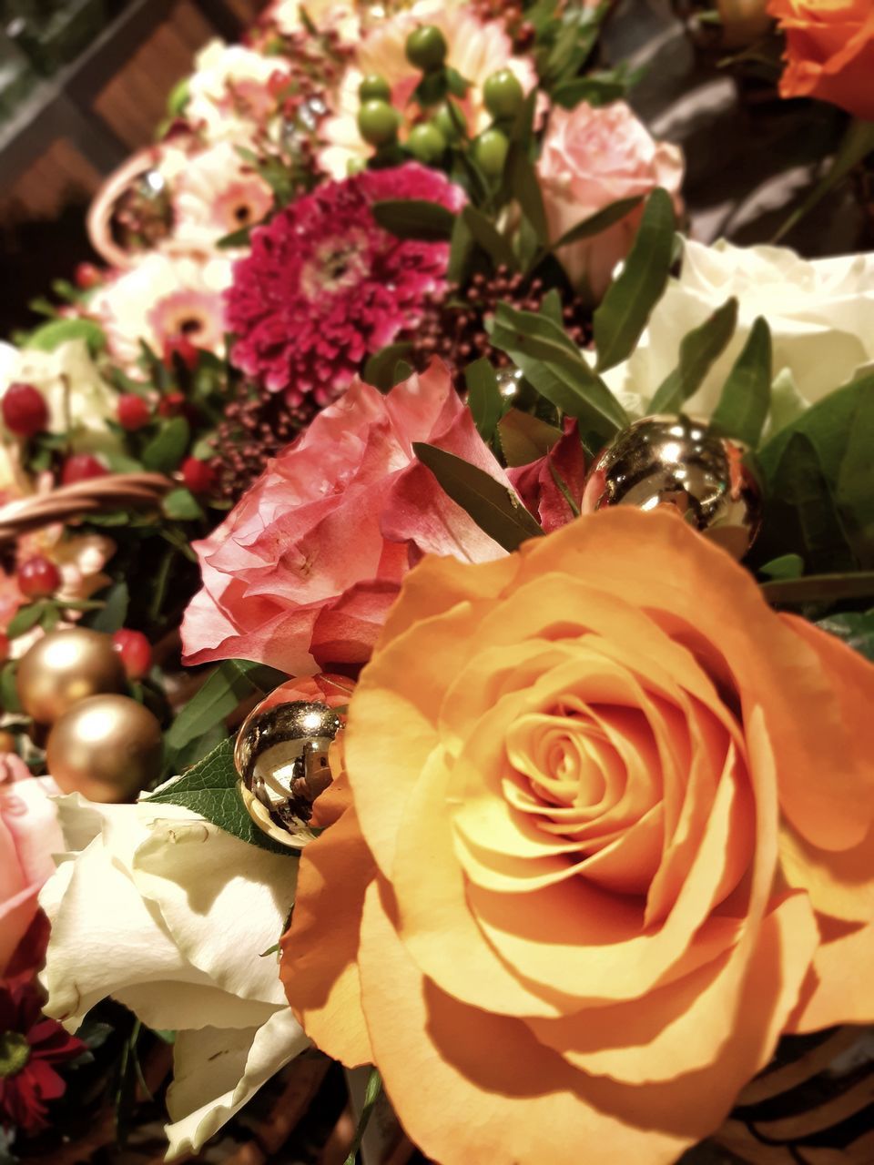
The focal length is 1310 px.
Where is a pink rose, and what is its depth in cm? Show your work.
Pixel: (336, 531)
Endpoints: (203, 662), (459, 400)
Size in the image = √((459 − 203)² + (662 − 400)²) = 366 px
Real size ≈ 6.0 cm
Distance = focal length × real size ÷ size in the image = 1310 × 6.0 ÷ 366 = 21.5 cm
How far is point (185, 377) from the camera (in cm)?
40.8
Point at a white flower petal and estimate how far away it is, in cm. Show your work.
Pixel: (224, 895)
Endpoints: (145, 802), (282, 1002)
Size in the image = √((282 − 145)² + (1002 − 802)²) = 242 px
Real size ≈ 4.1 cm
Distance = focal length × real size ÷ size in the image = 1310 × 4.1 ÷ 242 = 22.2 cm
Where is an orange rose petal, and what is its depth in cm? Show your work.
Pixel: (698, 1009)
Endpoints: (574, 1065), (815, 948)
Size in the image = √((815 − 574)² + (1065 − 948)²) = 268 px
Real size ≈ 3.4 cm
Distance = focal length × real size ÷ size in the image = 1310 × 3.4 ÷ 268 = 16.6 cm
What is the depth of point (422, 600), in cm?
17.9
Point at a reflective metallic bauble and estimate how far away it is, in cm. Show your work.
Pixel: (679, 478)
Endpoints: (603, 452), (758, 506)
Size in the image = √((758 − 603)² + (506 − 452)²) = 164 px
Real size ≈ 2.7 cm
Distance = focal length × real size ÷ size in the image = 1310 × 2.7 ÷ 164 = 21.6 cm
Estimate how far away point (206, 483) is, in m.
0.363
